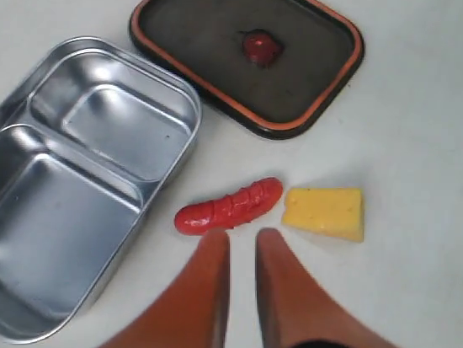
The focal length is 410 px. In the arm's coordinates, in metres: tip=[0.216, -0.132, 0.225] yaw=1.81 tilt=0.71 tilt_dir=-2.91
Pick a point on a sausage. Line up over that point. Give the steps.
Sausage: pixel (228, 211)
Where the gripper would land: (239, 289)
Gap right in the image ≈ -0.009 m
Gap up in the image ≈ 0.059 m
Image right, in the arm's axes = (cos(yaw), sin(yaw)) = (cos(1.81), sin(1.81)) = (-0.237, 0.972)
Image up, in the arm's axes = (-sin(yaw), cos(yaw)) = (-0.972, -0.237)
Move = gap right × image right + gap up × image up = -0.009 × (-0.237, 0.972) + 0.059 × (-0.972, -0.237) = (-0.055, -0.023) m
New position = tip + move = (0.216, -0.132) + (-0.055, -0.023) = (0.161, -0.155) m
Distance to move = √((-0.055)² + (-0.023)²) = 0.060 m
Lined up to begin with (within 0.02 m)? 0.060 ≥ 0.02, so no
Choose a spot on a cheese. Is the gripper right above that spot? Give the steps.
Cheese: pixel (327, 211)
Where the gripper would land: (239, 289)
Gap right in the image ≈ 0.071 m
Gap up in the image ≈ 0.058 m
Image right, in the arm's axes = (cos(yaw), sin(yaw)) = (cos(1.81), sin(1.81)) = (-0.237, 0.972)
Image up, in the arm's axes = (-sin(yaw), cos(yaw)) = (-0.972, -0.237)
Move = gap right × image right + gap up × image up = 0.071 × (-0.237, 0.972) + 0.058 × (-0.972, -0.237) = (-0.073, 0.055) m
New position = tip + move = (0.216, -0.132) + (-0.073, 0.055) = (0.143, -0.077) m
Distance to move = √((-0.073)² + 0.055²) = 0.091 m
Lined up (within 0.02 m)? 0.091 ≥ 0.02, so no
